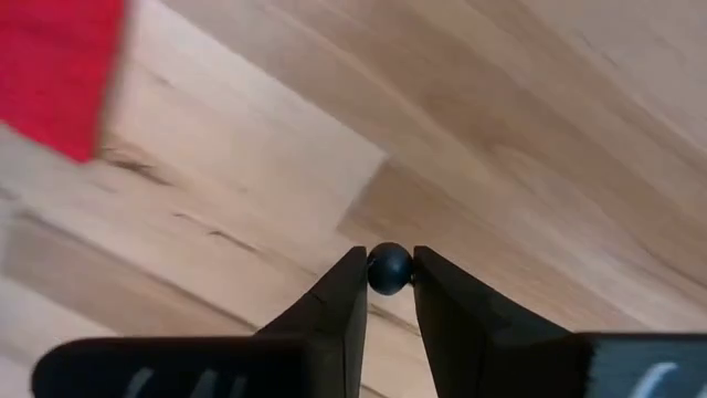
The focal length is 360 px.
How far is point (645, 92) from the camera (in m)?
0.096
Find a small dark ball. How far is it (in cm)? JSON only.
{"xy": [389, 255], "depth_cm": 10.1}
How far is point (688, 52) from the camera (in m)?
0.091
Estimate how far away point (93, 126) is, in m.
0.112
